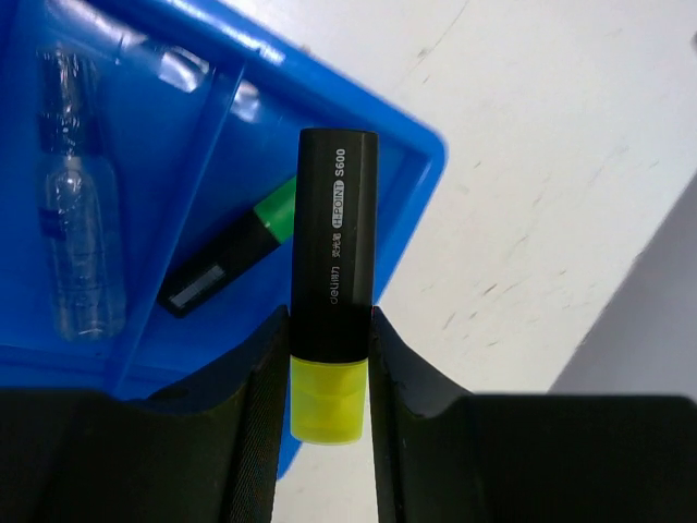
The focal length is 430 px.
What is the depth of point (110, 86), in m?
0.192
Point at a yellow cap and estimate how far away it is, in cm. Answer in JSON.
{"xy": [328, 403], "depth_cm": 13.4}
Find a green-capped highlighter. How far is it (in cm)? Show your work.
Pixel: (234, 256)
Edges: (221, 232), (248, 269)
Apparent span = sqrt((248 - 221)^2 + (269 - 232)^2) = 46 px
Real span: about 2.5 cm
Depth = focal length * real span / apparent span = 430 * 2.5 / 46 = 23.4 cm
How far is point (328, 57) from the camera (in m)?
0.229
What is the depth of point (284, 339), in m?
0.118
